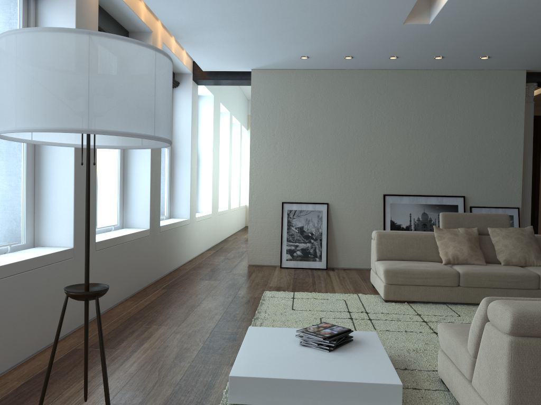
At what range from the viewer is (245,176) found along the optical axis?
14661 mm

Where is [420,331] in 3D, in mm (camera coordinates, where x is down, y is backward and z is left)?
(1069, -3863, -1239)

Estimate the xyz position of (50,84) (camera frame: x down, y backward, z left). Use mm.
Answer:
(-418, -1650, 773)

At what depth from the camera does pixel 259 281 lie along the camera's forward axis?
593 centimetres

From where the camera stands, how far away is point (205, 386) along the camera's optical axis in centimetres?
276

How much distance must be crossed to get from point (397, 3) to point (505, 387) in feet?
12.3

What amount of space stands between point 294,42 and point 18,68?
4.53 metres

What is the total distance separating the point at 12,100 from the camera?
169 cm

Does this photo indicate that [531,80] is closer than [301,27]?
No

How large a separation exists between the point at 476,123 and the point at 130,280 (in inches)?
208

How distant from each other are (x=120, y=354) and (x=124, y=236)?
172cm

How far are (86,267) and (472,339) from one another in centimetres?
183

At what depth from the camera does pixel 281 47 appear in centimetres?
601

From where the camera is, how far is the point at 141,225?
18.3 feet

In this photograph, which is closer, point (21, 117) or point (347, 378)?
point (21, 117)

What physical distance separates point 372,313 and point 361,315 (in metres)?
0.13

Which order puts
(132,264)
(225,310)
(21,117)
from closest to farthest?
1. (21,117)
2. (225,310)
3. (132,264)

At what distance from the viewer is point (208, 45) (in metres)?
5.96

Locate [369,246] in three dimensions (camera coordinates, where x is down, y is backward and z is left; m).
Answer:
(0.66, -7.04, -1.49)

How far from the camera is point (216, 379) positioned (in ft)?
9.41

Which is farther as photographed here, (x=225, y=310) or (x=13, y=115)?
(x=225, y=310)

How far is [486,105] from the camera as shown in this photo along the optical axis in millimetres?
6868

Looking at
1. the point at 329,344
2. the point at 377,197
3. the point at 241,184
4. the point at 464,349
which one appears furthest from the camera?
the point at 241,184
